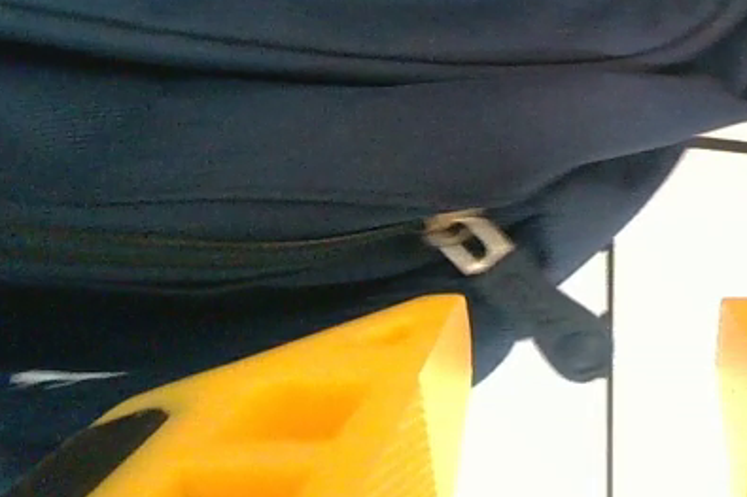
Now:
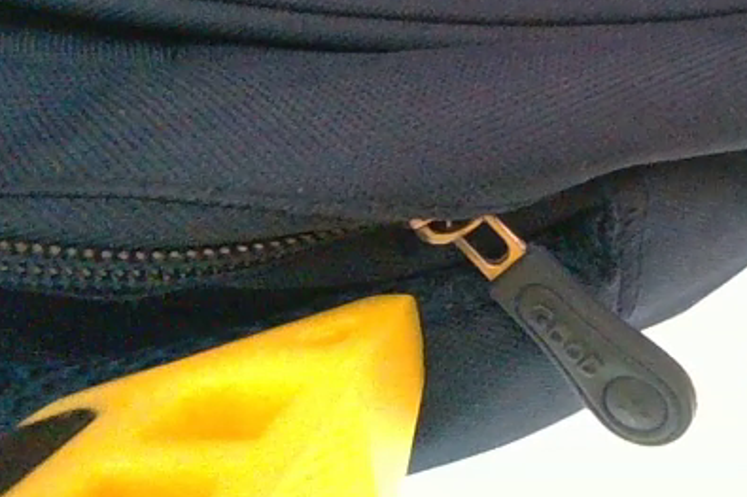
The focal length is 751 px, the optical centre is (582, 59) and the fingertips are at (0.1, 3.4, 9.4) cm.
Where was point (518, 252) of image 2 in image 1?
[504, 249]
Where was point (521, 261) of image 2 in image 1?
[507, 257]
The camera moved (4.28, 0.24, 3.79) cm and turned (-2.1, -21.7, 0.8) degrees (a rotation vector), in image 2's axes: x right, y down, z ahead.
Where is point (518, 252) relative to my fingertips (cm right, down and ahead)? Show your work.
In image 1: (504, 249)
Lens distortion: small
Without the rotation = (504, 249) rotated by (2.1, 21.7, -0.8) degrees = (796, 225)
Disparity in x = 796 - 518 = 278 px
Pixels from centre = 796 - 582 = 214 px
Depth = (focal length * move right - pixels from centre * move ahead) / disparity = (751 * 4.28 - 214 * 3.79) / 278 = (3214.28 - 811.06) / 278 = 2403.22 / 278 = 8.6 cm
Right of the camera = (x - centre x) * depth / focal length = (518 - 582) * 8.6 / 751 = -0.7 cm
Down from the camera = (y - centre y) * depth / focal length = (252 - 59) * 8.6 / 751 = 2.2 cm
From the fingertips = (right, down, depth) - fingertips = (-0.7, 2.2, 8.6) - (0.1, 3.4, 9.4) = (-0.8, -1.2, -0.8) cm
Is that point where the fingertips would close? maybe
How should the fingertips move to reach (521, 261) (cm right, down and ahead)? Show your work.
In image 1: (507, 257)
Lens distortion: small
Without the rotation = (507, 257) rotated by (2.1, 21.7, -0.8) degrees = (799, 233)
Disparity in x = 799 - 521 = 278 px
Pixels from centre = 799 - 582 = 217 px
Depth = (focal length * move right - pixels from centre * move ahead) / disparity = (751 * 4.28 - 217 * 3.79) / 278 = (3214.28 - 822.43) / 278 = 2391.85 / 278 = 8.6 cm
Right of the camera = (x - centre x) * depth / focal length = (521 - 582) * 8.6 / 751 = -0.7 cm
Down from the camera = (y - centre y) * depth / focal length = (261 - 59) * 8.6 / 751 = 2.3 cm
From the fingertips = (right, down, depth) - fingertips = (-0.7, 2.3, 8.6) - (0.1, 3.4, 9.4) = (-0.8, -1.1, -0.8) cm
Is that point where the fingertips would close? maybe
